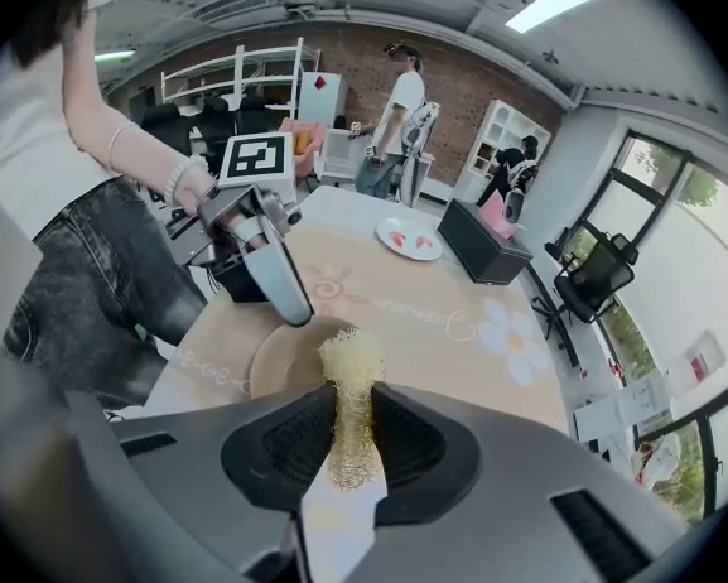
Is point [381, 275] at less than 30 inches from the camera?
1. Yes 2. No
1
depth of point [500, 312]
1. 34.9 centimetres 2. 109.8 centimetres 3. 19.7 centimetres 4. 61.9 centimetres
1
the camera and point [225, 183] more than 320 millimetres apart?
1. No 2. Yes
1
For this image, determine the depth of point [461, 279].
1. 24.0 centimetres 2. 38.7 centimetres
2
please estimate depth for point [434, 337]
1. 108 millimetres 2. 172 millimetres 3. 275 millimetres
3
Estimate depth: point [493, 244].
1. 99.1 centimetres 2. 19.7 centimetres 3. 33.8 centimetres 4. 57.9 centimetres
3
